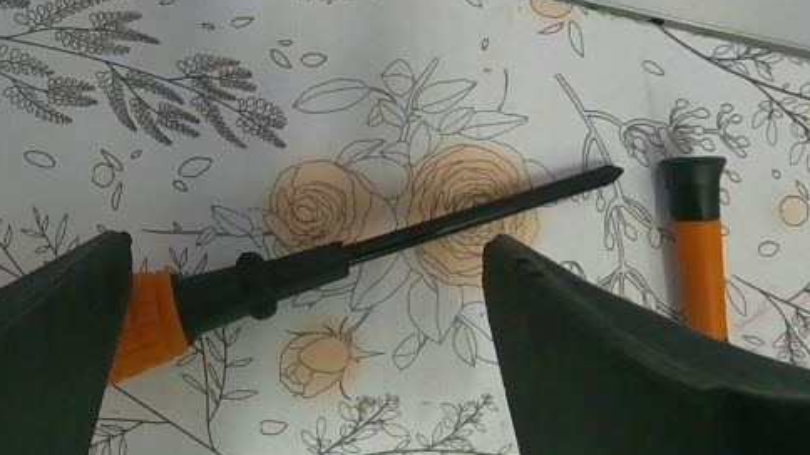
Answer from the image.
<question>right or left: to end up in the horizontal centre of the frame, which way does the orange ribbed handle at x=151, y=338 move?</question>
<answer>right</answer>
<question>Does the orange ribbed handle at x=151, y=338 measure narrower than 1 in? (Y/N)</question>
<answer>Y</answer>
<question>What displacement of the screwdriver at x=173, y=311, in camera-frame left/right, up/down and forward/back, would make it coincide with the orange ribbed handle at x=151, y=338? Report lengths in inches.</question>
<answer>left by 0.2 in, down by 0.2 in, back by 0.1 in</answer>
